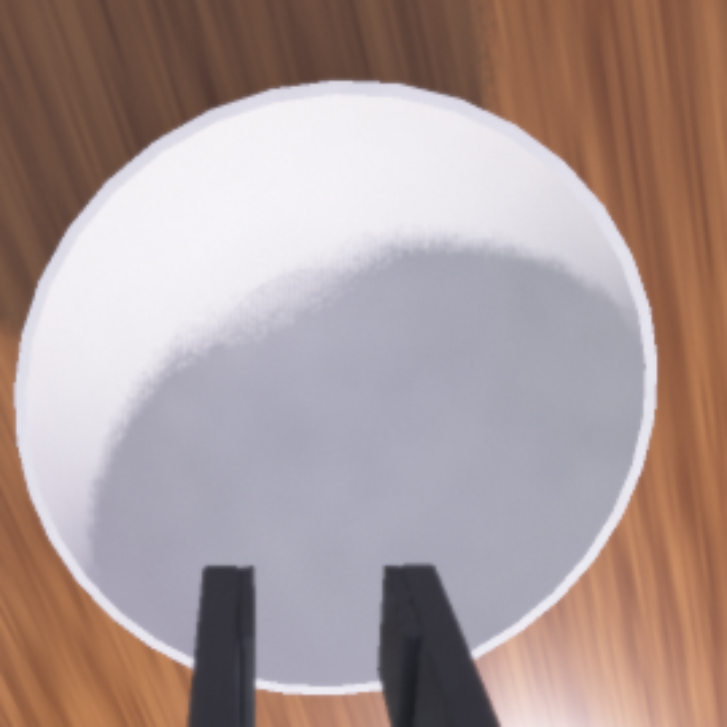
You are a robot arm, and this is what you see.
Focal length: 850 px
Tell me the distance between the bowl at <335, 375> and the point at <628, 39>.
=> Looks like 131 millimeters.
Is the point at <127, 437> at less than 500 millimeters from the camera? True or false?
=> true
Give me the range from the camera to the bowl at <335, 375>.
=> About 286 millimeters from the camera.
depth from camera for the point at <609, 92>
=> 282 millimeters from the camera.
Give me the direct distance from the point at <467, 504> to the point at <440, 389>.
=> 40 millimeters
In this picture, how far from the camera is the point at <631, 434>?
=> I'd estimate 245 millimeters.
